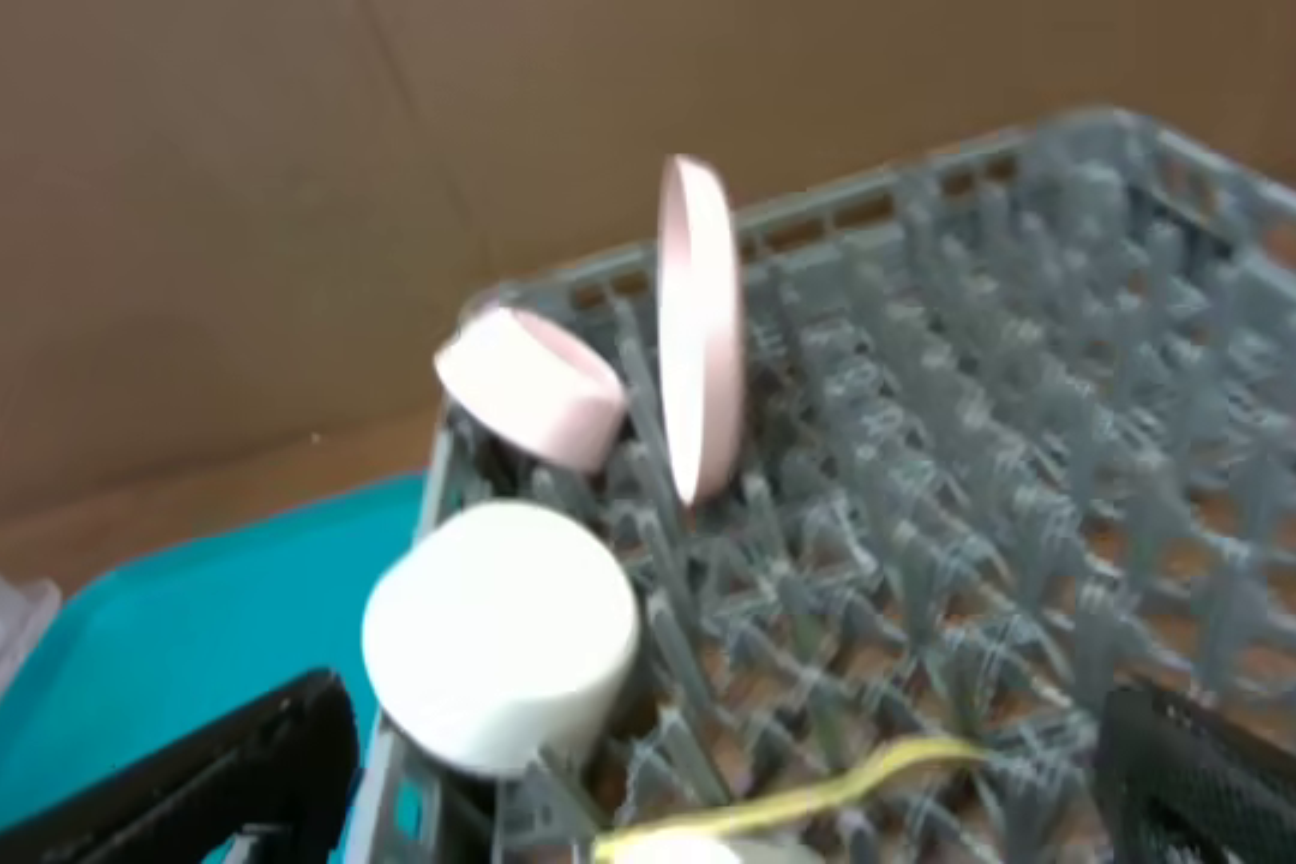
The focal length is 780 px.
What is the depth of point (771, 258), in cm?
57.4
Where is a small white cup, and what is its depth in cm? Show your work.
Location: (502, 608)
Opposite edges: (438, 759), (560, 514)
Span in pixels = √((560 - 438)² + (759 - 514)²) = 274 px
True span ≈ 11.5 cm
Depth = focal length · true span / span in pixels = 780 · 11.5 / 274 = 32.7 cm
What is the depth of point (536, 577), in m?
0.336
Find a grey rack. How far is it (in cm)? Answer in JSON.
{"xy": [1117, 466], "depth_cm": 40.7}
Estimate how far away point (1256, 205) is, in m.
0.427
